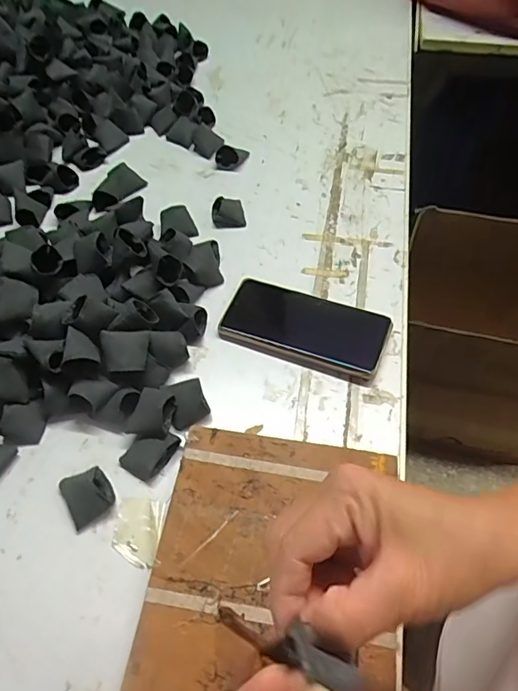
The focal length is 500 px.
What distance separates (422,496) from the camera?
21.6 centimetres

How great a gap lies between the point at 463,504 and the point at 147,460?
27.6 cm

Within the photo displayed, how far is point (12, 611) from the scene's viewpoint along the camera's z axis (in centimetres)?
36.8

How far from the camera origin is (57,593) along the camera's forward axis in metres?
0.374

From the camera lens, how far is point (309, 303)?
0.523 meters

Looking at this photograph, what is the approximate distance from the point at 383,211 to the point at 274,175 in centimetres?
15.2

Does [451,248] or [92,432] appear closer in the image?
[92,432]

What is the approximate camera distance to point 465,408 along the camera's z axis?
105.7cm

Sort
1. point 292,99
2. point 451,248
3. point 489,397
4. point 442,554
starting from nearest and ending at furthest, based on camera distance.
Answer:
point 442,554
point 292,99
point 489,397
point 451,248

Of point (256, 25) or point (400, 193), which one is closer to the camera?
point (400, 193)

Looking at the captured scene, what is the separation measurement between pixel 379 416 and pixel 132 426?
0.221 m

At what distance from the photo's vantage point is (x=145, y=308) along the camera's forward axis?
487mm

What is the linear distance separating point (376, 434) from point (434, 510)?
0.759 ft

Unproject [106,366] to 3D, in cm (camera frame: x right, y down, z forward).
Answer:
(-13.7, 1.9, 44.3)

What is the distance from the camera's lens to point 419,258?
1.150m

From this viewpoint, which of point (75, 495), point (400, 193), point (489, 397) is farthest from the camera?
point (489, 397)

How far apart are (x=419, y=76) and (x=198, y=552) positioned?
0.927 m

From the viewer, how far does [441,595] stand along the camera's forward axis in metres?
0.191

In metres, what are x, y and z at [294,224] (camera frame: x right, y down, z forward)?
(0.043, -0.146, 0.599)

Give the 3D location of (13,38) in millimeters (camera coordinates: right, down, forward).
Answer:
(-368, -459, 743)

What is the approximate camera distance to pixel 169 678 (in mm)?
330

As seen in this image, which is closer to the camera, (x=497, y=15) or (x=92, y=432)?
(x=92, y=432)

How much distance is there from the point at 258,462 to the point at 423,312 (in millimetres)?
956
